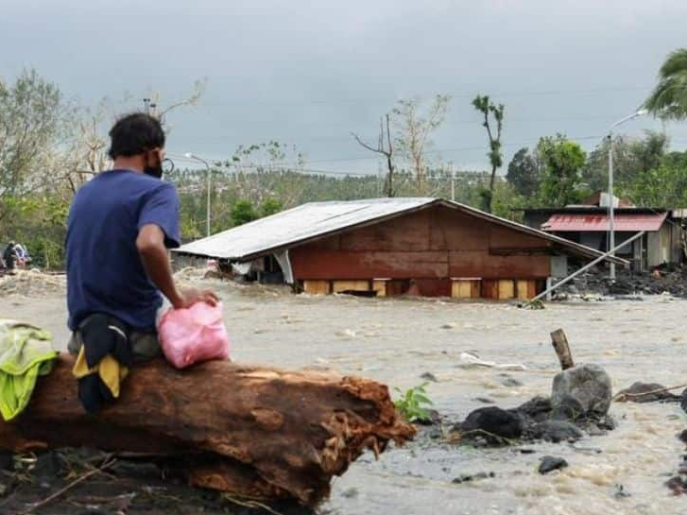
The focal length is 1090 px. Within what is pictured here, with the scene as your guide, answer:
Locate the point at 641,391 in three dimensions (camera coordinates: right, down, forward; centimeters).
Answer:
(273, 123, 1003)

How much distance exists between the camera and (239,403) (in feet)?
18.2

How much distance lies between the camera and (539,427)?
8.09 metres

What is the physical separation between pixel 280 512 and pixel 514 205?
169 ft

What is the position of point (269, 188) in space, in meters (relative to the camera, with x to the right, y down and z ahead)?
(-4.23, -3.96, 62.70)

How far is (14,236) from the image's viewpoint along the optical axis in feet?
193

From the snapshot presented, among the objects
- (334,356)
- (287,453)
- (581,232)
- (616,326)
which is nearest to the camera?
(287,453)

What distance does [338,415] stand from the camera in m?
5.36

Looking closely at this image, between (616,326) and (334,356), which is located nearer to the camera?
(334,356)

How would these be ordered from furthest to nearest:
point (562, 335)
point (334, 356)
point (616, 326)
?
1. point (616, 326)
2. point (334, 356)
3. point (562, 335)

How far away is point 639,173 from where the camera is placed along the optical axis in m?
70.2

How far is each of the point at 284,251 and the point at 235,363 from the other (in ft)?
58.3

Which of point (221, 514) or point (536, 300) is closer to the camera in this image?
point (221, 514)

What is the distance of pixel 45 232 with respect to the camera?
57.3 m

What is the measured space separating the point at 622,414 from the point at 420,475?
105 inches

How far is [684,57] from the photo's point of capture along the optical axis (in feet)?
170

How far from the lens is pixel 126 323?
554cm

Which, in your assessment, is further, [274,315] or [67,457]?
[274,315]

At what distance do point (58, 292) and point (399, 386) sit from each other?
55.9 ft

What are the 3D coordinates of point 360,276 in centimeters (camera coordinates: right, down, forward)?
(37, 42, 2399)

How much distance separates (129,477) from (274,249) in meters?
17.0

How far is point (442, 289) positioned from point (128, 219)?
19.4m

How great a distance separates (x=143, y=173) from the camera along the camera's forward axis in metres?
5.68
